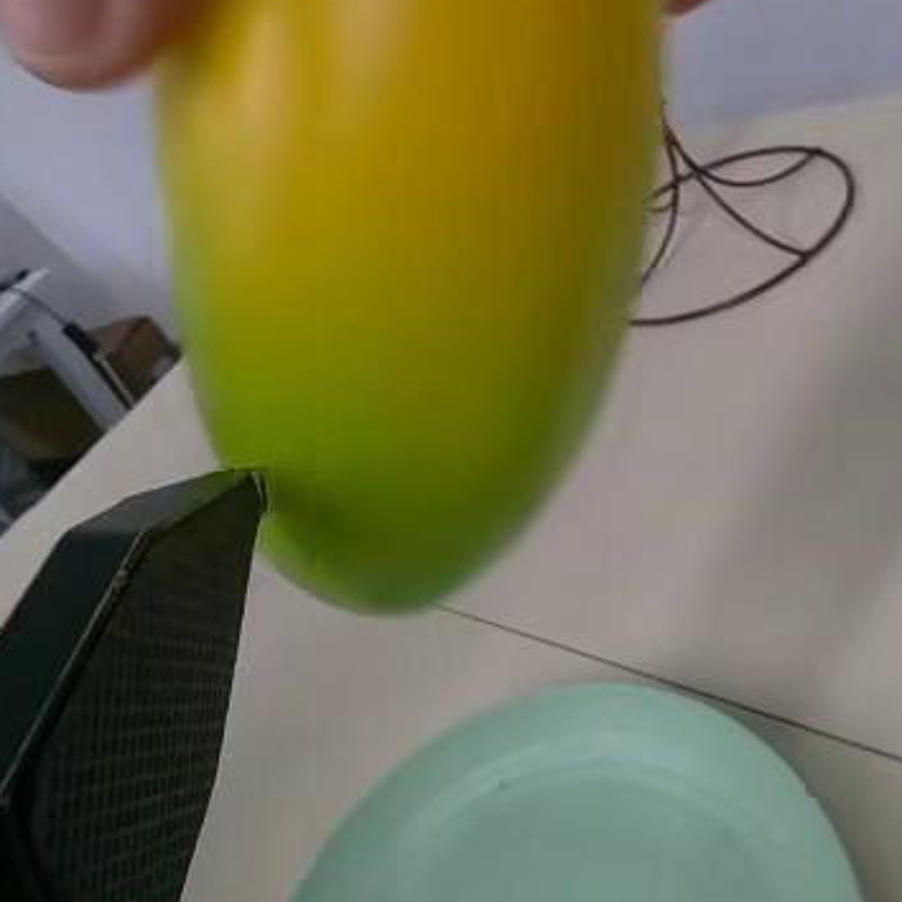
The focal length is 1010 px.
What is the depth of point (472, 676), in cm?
40.4
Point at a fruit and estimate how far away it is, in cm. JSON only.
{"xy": [414, 200], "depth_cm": 7.7}
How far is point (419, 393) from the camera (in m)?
0.085
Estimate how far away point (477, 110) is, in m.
0.075
